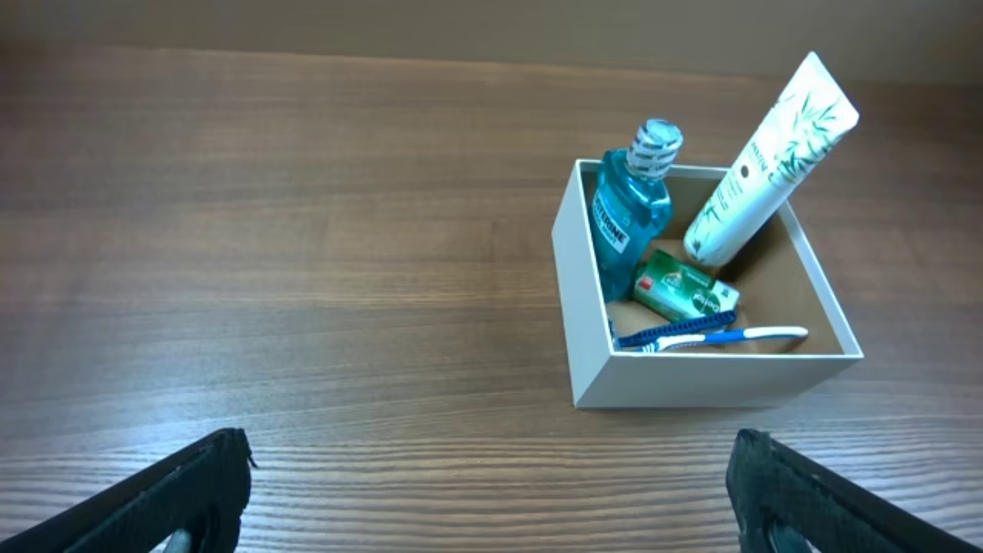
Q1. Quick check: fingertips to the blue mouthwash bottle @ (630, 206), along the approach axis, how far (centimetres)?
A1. approx. 28.7 cm

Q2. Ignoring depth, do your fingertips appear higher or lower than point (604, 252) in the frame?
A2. lower

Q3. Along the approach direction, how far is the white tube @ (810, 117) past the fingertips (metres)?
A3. approx. 0.291 m

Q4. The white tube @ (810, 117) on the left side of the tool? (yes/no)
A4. no

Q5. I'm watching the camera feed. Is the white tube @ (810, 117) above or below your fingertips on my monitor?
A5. above

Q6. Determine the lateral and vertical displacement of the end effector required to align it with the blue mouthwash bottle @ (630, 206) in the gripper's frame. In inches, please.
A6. 4.1 in to the right / 1.7 in down

